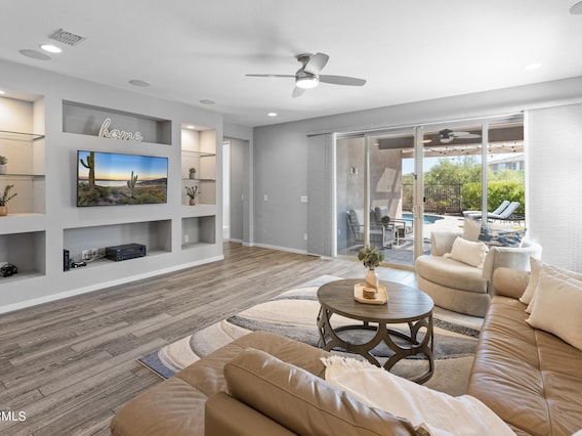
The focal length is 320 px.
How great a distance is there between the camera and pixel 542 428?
48.4 inches

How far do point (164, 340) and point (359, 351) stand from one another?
167cm

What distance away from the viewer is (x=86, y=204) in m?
3.95

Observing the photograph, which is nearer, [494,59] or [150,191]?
[494,59]

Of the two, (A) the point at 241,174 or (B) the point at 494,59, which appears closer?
(B) the point at 494,59

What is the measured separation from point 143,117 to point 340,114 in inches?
132

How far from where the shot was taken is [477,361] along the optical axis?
67.3 inches

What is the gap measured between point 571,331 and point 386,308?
3.36ft

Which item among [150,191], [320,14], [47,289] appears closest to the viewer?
[320,14]

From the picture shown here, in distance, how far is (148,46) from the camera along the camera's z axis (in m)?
3.05

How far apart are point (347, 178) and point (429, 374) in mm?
4263

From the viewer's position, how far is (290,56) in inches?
131

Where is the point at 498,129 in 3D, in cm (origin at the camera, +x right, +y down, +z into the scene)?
(293, -126, 466)

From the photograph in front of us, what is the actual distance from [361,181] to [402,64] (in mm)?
2557

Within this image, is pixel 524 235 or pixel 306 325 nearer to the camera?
pixel 306 325

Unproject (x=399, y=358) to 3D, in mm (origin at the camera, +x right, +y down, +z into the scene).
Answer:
(722, 945, 2181)

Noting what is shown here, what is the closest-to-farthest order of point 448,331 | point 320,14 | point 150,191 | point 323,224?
point 320,14 → point 448,331 → point 150,191 → point 323,224

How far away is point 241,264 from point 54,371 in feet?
11.2

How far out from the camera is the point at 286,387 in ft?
2.76

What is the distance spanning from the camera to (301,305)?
3.57 m

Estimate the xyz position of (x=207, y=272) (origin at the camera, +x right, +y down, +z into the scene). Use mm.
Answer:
(-1308, 857, 4983)

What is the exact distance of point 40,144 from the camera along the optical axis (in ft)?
12.1

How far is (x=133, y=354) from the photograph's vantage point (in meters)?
2.52
